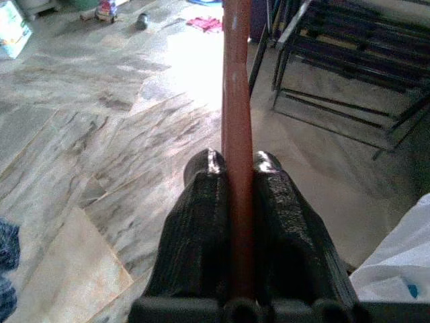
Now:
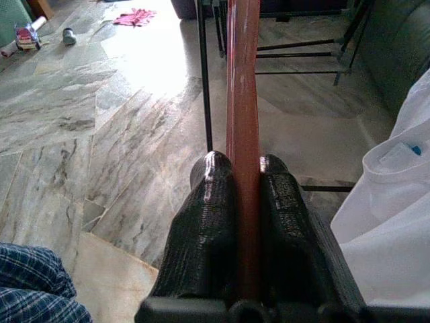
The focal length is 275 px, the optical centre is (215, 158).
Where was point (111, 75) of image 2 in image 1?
[163, 70]
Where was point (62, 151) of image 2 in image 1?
[91, 123]
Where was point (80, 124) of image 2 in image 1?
[118, 105]
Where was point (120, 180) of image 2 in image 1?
[130, 171]
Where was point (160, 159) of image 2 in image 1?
[175, 166]
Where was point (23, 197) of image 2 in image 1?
[40, 152]
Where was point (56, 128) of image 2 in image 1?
[95, 100]
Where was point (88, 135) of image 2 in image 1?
[120, 117]
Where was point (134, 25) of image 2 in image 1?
[203, 31]
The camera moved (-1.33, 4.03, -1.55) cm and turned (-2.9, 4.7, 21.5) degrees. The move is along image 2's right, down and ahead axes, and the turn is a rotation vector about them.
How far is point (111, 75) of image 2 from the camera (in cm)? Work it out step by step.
In image 1: (163, 70)
Lens distortion: small
With the camera's turn undone = (163, 70) rotated by (2.9, -4.7, -21.5) degrees = (106, 83)
Disparity in y = 83 - 75 = 8 px, too small to triangulate
Depth ≈ 129.0 cm
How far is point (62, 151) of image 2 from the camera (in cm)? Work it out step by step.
In image 1: (91, 123)
Lens distortion: small
With the camera's turn undone = (91, 123) rotated by (2.9, -4.7, -21.5) degrees = (56, 162)
Disparity in y = 162 - 151 = 11 px
Pixels from centre = 162 - 158 = 4 px
Depth = (focal length × move down - pixels from centre × move ahead) / disparity = (275 × 4.03 - 4 × (-1.55)) / 11 = (1108.25 - (-6.2)) / 11 = 1114.45 / 11 = 101.3 cm
